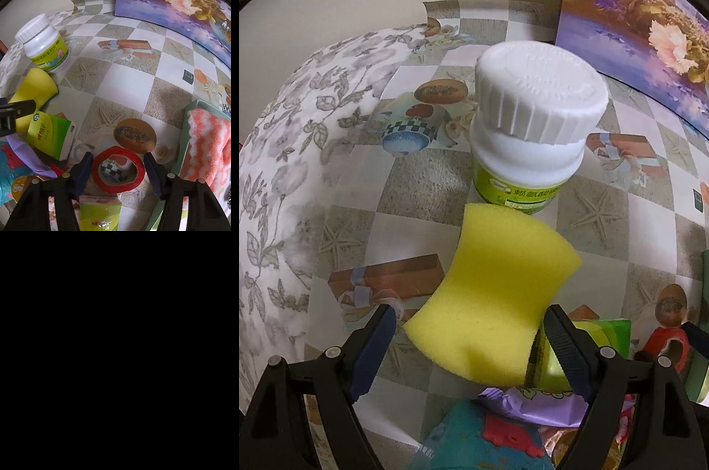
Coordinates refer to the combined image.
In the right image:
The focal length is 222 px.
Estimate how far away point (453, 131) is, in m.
0.168
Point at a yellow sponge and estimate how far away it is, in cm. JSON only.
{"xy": [494, 297], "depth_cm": 11.5}
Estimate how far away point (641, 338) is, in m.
0.130
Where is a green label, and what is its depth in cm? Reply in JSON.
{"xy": [520, 194], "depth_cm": 10.7}
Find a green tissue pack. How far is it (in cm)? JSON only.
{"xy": [610, 329], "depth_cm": 11.3}
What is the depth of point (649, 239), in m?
0.143
